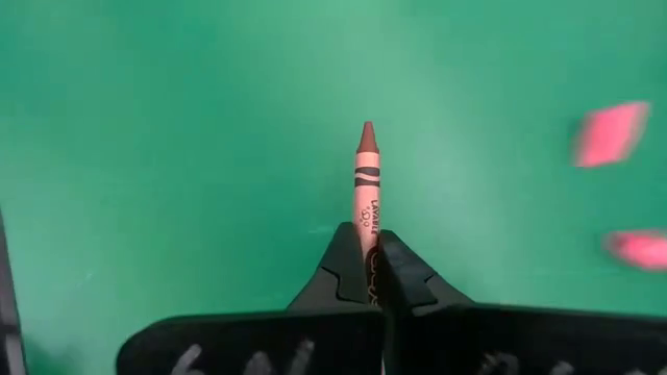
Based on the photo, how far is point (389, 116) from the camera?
0.161 meters

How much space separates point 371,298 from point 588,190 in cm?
12.7

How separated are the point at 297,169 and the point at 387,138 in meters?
0.045

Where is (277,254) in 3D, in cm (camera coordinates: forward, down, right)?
(15.4, 3.0, -2.7)

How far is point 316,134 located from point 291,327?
0.437 ft

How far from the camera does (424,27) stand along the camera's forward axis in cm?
16.7

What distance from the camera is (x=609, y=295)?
0.481 ft

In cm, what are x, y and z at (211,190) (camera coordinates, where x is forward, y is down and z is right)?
(15.9, 0.1, -6.0)

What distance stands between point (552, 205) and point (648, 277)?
0.165 ft

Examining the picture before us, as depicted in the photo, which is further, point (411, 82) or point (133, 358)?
point (411, 82)

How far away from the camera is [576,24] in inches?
6.47

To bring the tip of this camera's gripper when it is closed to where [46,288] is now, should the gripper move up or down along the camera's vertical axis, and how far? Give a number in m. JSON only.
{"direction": "down", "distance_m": 0.028}

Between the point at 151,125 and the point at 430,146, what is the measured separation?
0.446ft

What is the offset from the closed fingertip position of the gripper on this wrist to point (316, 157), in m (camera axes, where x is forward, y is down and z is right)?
(0.051, -0.033, -0.021)

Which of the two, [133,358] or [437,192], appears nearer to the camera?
[133,358]

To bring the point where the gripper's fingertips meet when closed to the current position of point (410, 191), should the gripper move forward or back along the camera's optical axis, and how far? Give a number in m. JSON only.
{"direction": "forward", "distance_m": 0.047}

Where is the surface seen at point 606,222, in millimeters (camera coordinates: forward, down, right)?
(151, 15, 122)

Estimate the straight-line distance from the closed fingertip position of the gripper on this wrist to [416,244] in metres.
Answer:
0.050

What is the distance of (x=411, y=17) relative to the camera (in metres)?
0.168

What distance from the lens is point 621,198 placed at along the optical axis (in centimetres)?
15.2

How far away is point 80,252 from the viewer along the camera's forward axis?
15.7 centimetres

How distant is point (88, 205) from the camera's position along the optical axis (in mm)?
160

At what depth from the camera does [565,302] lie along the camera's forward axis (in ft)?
0.481

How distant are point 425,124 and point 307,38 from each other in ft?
0.240

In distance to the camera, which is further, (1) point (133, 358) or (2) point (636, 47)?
(2) point (636, 47)
